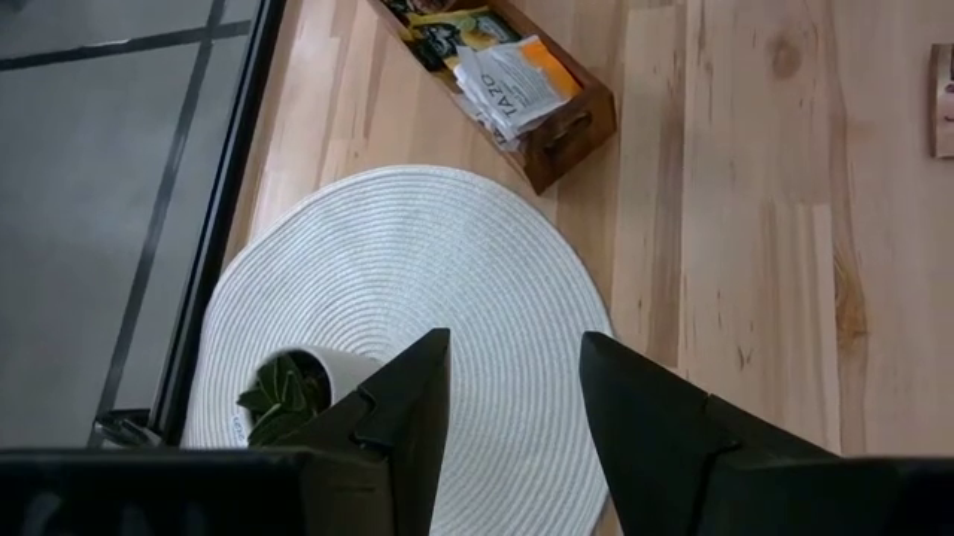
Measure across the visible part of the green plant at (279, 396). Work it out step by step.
Real size ≈ 5.2 cm
Edges: (250, 413), (322, 373)
Apparent size = √((322 - 250)² + (413 - 373)²) = 82 px
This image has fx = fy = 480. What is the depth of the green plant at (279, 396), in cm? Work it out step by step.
Distance from the camera = focal length · real size / apparent size = 480 · 5.2 / 82 = 30.4 cm
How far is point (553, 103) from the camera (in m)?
0.315
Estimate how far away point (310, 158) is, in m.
0.456
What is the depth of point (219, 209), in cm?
46.3
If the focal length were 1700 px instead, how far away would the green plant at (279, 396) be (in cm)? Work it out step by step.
Distance from the camera = focal length · real size / apparent size = 1700 · 5.2 / 82 = 107.8 cm
